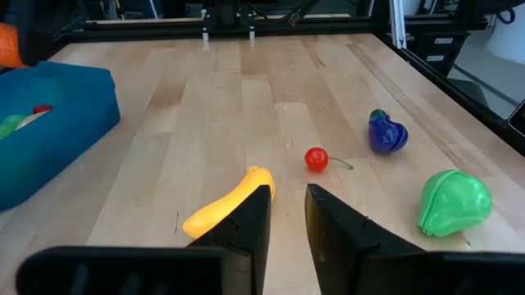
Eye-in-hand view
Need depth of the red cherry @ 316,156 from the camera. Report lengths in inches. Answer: 11.0 inches
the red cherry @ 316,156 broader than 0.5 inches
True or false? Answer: true
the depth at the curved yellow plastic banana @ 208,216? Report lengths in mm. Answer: 214 millimeters
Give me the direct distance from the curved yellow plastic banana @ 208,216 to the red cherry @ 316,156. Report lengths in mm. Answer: 128 millimeters
